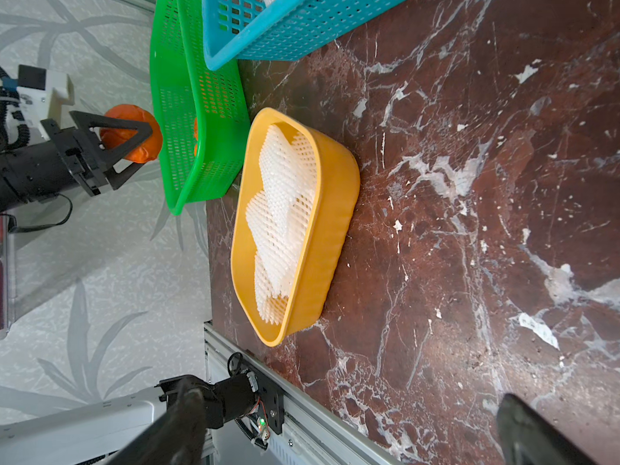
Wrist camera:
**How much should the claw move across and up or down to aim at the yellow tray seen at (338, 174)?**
1.1 centimetres left, then 1.4 centimetres up

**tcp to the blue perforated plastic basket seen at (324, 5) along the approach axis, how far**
approx. 23.3 centimetres

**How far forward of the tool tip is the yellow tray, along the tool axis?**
approx. 21.0 centimetres

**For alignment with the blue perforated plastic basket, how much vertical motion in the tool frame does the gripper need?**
14.0 centimetres up

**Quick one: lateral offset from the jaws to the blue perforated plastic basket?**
2.2 centimetres left

